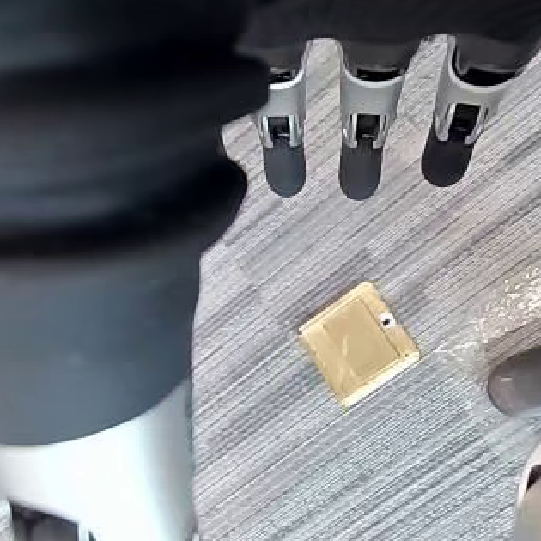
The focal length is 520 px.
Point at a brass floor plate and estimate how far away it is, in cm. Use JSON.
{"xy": [359, 347], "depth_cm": 61.2}
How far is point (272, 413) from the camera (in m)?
0.634
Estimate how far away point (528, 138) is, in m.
0.595
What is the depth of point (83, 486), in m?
0.063
